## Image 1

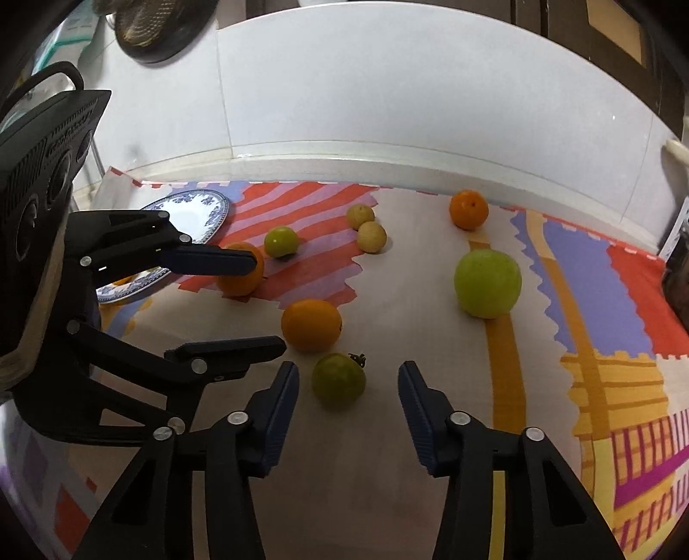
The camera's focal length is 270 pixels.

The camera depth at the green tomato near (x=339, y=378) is 5.0 inches.
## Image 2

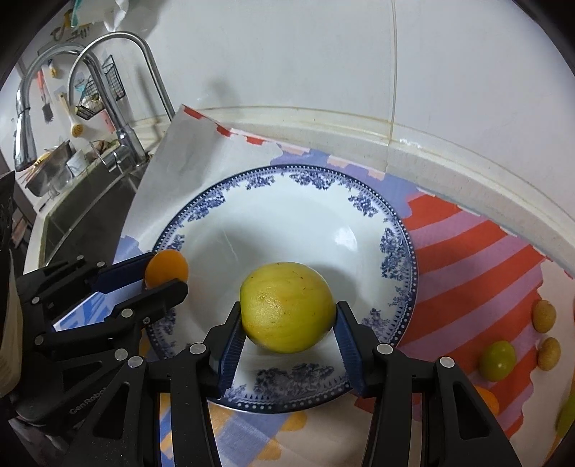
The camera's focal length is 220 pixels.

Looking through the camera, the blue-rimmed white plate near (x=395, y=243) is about 6.0 inches away.
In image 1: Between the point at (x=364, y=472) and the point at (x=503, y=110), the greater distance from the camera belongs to the point at (x=503, y=110).
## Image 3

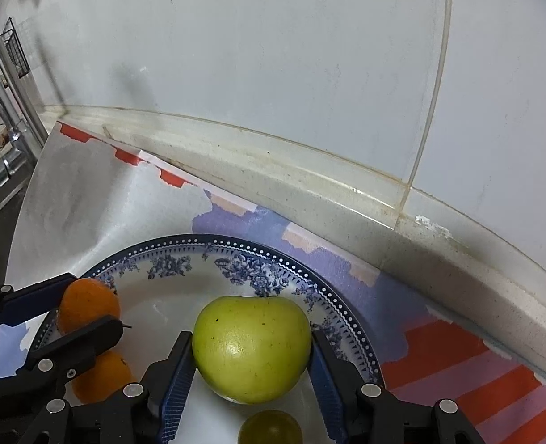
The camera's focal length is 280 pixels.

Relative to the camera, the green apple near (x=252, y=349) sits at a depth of 3.5 inches.
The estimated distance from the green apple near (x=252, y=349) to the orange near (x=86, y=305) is 3.7 inches.
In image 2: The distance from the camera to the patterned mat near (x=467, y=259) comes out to 5.6 inches.
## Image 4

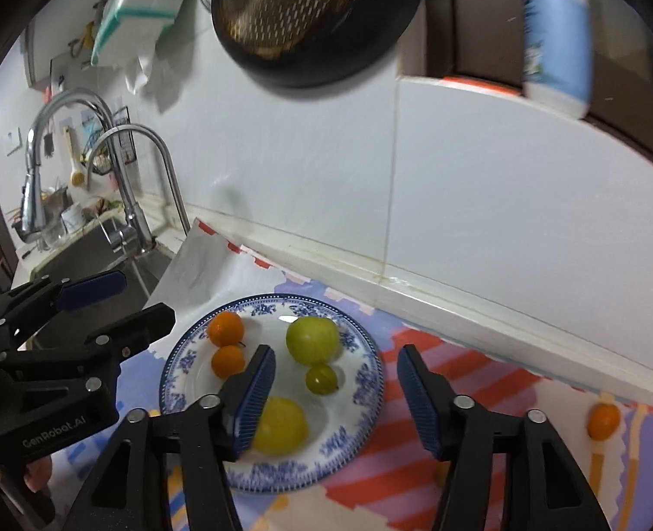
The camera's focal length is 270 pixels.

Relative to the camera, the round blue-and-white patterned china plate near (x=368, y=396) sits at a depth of 8.2 inches.
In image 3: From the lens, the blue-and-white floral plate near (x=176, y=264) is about 6.4 inches away.
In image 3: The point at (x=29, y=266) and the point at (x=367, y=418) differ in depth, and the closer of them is the point at (x=367, y=418).
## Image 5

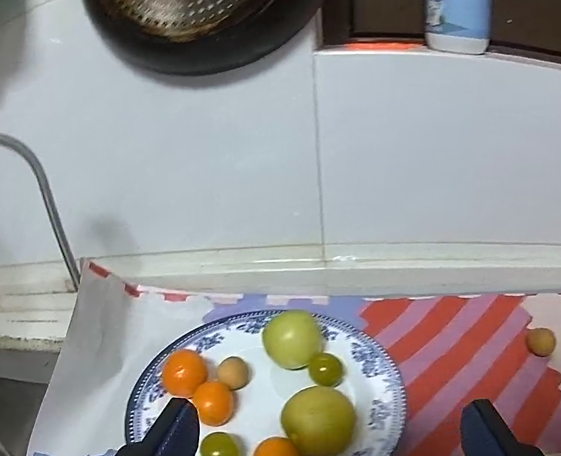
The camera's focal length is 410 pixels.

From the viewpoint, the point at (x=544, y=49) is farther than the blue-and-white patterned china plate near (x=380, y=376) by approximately 1.8 inches.
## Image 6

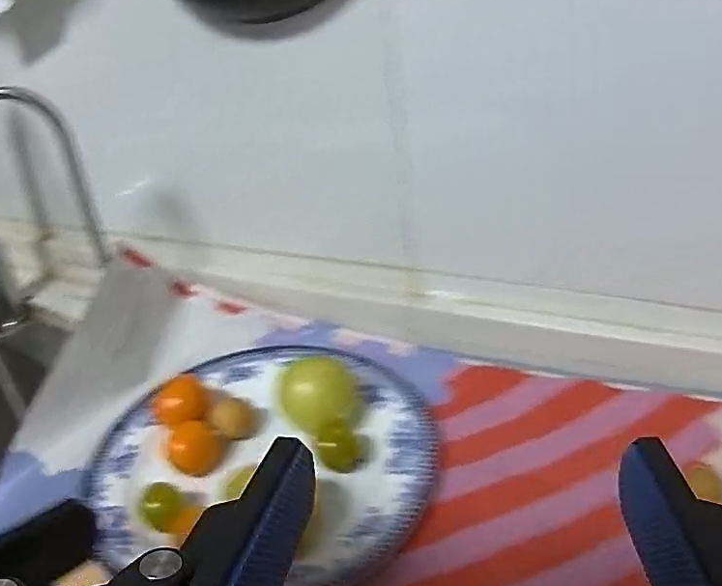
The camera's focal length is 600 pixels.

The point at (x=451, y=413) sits 14.3 inches from the camera.
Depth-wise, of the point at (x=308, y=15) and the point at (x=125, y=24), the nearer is the point at (x=308, y=15).
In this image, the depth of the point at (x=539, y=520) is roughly 11.0 inches.
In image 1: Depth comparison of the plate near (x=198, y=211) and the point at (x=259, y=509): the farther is the plate near (x=198, y=211).
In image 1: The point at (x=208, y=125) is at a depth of 11.1 inches.
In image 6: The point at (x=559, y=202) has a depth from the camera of 12.9 inches.
